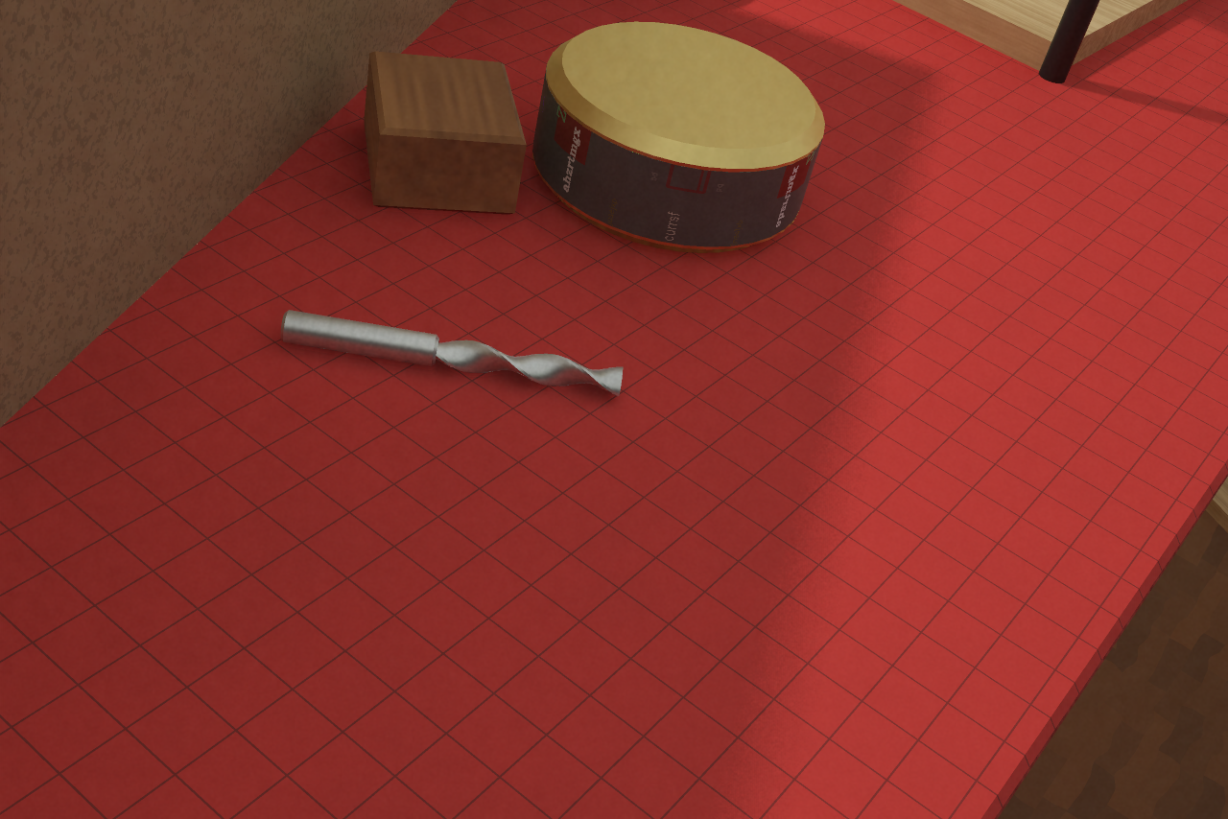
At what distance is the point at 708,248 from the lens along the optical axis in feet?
1.311

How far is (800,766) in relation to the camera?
270 mm

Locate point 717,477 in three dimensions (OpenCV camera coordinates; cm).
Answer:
(2.5, 1.6, 33.0)

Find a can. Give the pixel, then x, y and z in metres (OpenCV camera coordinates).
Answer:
(675, 136), at (0.017, -0.075, 0.383)

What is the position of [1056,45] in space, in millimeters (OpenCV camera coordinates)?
(174, -143, 544)

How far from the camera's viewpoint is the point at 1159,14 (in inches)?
24.92

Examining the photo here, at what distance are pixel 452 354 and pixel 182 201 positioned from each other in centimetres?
7.9

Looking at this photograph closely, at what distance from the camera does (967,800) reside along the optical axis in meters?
0.271

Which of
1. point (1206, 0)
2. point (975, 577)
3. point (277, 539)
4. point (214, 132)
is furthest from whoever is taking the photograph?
point (1206, 0)

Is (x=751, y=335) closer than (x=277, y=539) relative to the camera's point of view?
No

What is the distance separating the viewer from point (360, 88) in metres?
0.439

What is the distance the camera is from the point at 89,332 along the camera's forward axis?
0.322 metres

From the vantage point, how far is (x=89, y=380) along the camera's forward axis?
31.5 centimetres

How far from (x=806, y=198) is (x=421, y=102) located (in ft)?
0.421

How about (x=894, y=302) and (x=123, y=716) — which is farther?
(x=894, y=302)

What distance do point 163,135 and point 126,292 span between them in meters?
0.039

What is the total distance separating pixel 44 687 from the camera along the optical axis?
25.1cm

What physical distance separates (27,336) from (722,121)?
0.645 feet
